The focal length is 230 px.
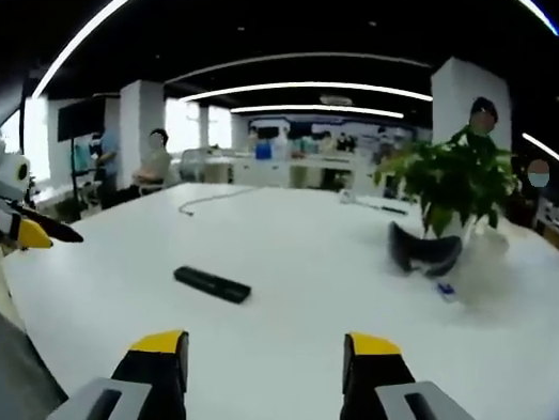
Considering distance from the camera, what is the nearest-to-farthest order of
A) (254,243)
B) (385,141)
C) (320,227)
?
(254,243) → (320,227) → (385,141)

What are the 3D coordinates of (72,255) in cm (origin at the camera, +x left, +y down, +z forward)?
(54.2, 11.1, 39.9)

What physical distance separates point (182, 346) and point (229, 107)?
622.1 centimetres

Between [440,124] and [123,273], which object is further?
[440,124]

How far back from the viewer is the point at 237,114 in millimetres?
5468

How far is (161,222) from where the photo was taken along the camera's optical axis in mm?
654

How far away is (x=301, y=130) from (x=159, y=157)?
3998mm

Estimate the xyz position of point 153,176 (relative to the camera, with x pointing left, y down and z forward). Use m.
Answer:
(1.377, -0.386, 2.202)

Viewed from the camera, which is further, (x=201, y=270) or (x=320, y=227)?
(x=320, y=227)

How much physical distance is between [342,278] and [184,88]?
5.558m

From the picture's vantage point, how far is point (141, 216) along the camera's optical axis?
718mm

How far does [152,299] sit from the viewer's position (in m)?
0.309

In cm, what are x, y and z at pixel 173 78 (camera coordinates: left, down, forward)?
(203.8, -268.2, 361.3)

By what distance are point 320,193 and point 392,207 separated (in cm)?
35.5

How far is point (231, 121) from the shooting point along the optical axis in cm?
548.5

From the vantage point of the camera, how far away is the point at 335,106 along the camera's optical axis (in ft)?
17.092

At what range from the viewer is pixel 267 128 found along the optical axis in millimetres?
5541

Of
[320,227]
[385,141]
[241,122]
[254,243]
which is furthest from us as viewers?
[241,122]

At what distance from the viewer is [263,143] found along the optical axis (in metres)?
3.596

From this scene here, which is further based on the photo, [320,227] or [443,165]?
[320,227]

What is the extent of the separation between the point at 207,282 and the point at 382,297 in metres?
0.298

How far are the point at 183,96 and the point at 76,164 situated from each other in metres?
4.000

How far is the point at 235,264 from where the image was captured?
0.438 meters
